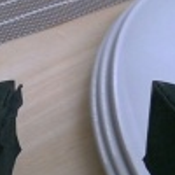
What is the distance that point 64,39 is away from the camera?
218 millimetres

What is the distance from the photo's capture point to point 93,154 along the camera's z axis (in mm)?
185

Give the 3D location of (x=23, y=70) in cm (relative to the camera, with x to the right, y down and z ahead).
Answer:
(-3.4, -0.9, 19.8)

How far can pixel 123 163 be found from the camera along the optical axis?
0.17m

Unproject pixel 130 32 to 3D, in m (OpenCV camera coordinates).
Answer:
(0.022, -0.029, 0.201)

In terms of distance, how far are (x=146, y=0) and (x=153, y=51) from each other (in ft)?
0.09

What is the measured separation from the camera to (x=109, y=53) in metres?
0.20

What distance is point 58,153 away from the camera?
0.18 metres

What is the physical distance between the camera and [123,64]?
19.1 centimetres

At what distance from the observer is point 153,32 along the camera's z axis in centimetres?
21.7

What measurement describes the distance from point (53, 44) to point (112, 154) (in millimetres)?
76

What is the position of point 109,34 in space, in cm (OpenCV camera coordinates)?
(1.1, -2.9, 20.7)

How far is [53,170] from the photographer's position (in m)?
0.17

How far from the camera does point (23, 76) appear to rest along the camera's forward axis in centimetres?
19.7
